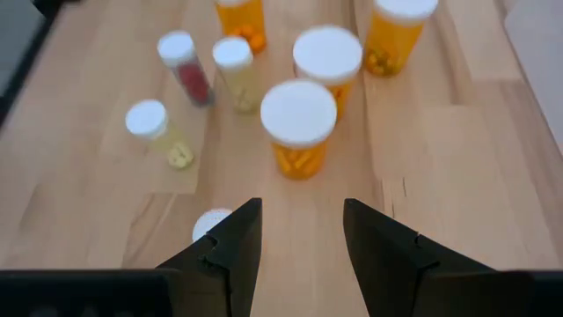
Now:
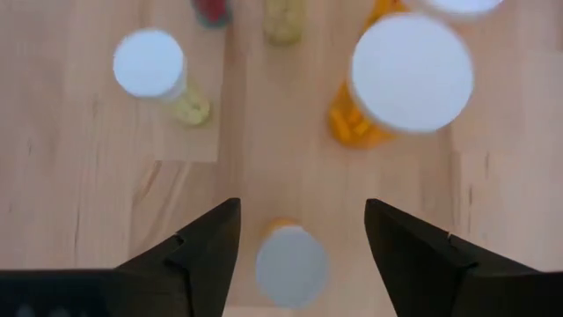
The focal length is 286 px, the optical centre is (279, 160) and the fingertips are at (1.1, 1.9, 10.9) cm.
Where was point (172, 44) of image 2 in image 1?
[161, 106]
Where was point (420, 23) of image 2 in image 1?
[302, 85]
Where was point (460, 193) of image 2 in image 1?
[384, 209]
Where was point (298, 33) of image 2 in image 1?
[255, 106]
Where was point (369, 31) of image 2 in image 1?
[270, 92]
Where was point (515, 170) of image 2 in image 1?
[427, 190]
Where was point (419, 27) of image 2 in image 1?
[302, 88]
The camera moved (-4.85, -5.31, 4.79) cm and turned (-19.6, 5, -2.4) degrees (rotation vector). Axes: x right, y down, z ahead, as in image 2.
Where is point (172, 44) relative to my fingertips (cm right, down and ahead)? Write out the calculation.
Match in image 1: (161, 106)
Lens distortion: small
Without the rotation = (161, 106) rotated by (19.6, -5, 2.4) degrees = (116, -19)
Shift in y = -19 - 44 = -63 px
Pixels from centre = -19 - 160 = -179 px
Depth = (focal length * move down - pixels from centre * move ahead) / shift = (286 * (-5.31) - (-179) * 4.79) / (-63) = (-1518.66 - (-857.41)) / (-63) = -661.25 / (-63) = 10.5 cm
Right of the camera = (x - centre x) * depth / focal length = (172 - 279) * 10.5 / 286 = -3.9 cm
Down from the camera = (y - centre y) * depth / focal length = (44 - 160) * 10.5 / 286 = -4.3 cm
Offset = (right, down, depth) - fingertips = (-3.9, -4.3, 10.5) - (1.1, 1.9, 10.9) = (-5.0, -6.2, -0.4) cm
If I closed now, would that point be between the fingertips? no
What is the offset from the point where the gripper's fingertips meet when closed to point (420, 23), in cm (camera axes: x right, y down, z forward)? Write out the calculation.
Match in image 1: (302, 85)
Lens distortion: small
Without the rotation = (302, 85) rotated by (19.6, -5, 2.4) degrees = (284, -34)
Shift in x = 284 - 420 = -136 px
Pixels from centre = 284 - 279 = 5 px
Depth = (focal length * move right - pixels from centre * move ahead) / shift = (286 * (-4.85) - 5 * 4.79) / (-136) = (-1387.1 - 23.95) / (-136) = -1411.05 / (-136) = 10.4 cm
Right of the camera = (x - centre x) * depth / focal length = (420 - 279) * 10.4 / 286 = 5.1 cm
Down from the camera = (y - centre y) * depth / focal length = (23 - 160) * 10.4 / 286 = -5.0 cm
Offset = (right, down, depth) - fingertips = (5.1, -5.0, 10.4) - (1.1, 1.9, 10.9) = (4.0, -6.9, -0.5) cm
If I closed now, would that point be between the fingertips? no
